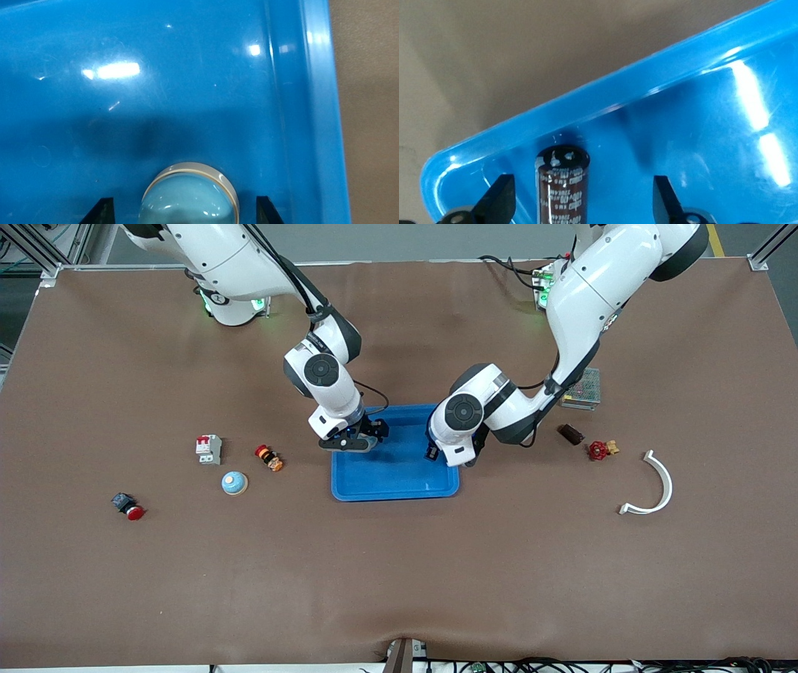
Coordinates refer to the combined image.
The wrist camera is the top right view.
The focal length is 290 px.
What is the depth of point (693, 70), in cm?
11.5
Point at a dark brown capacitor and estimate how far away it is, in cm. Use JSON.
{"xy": [562, 196], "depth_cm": 15.1}
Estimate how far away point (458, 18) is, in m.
0.165
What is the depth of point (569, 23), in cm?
15.4
